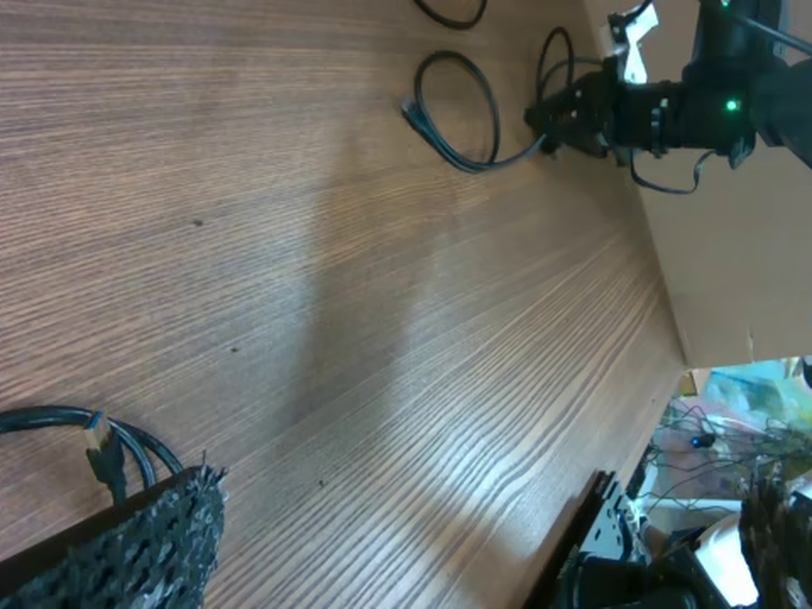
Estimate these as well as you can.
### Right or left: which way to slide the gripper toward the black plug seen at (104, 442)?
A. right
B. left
B

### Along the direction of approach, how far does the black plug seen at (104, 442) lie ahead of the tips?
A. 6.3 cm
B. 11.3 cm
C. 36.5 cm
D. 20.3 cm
B

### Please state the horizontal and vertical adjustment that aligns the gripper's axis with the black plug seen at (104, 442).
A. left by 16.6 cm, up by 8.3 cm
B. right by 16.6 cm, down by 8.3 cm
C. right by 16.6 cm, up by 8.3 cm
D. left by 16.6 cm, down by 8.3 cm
D

